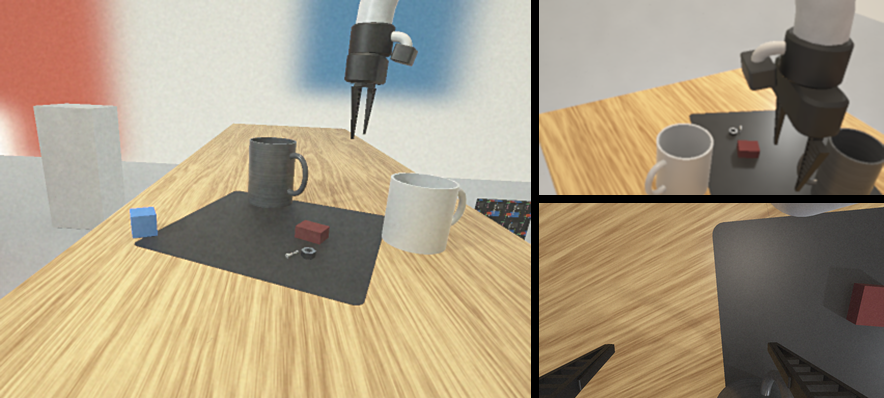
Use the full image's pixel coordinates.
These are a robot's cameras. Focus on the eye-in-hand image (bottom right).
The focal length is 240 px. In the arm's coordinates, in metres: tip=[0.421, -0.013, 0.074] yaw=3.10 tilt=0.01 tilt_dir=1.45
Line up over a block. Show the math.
Block: pixel (866, 305)
Where the gripper would land: (700, 294)
Gap right in the picture ≈ 0.161 m
Gap up in the picture ≈ -0.007 m
Picture right, in the arm's axes = (cos(yaw), sin(yaw)) = (cos(3.10), sin(3.10)) = (-0.999, 0.042)
Picture up, in the arm's axes = (-sin(yaw), cos(yaw)) = (-0.042, -0.999)
Move = gap right × picture right + gap up × picture up = 0.161 × (-0.999, 0.042) + (-0.007) × (-0.042, -0.999) = (-0.161, 0.014) m
Goal = tip + move = (0.421, -0.013) + (-0.161, 0.014) = (0.260, 0.001) m
Length of the move = √((-0.161)² + 0.014²) = 0.162 m
Lined up before moving (within 0.02 m)? 0.162 ≥ 0.02, so no
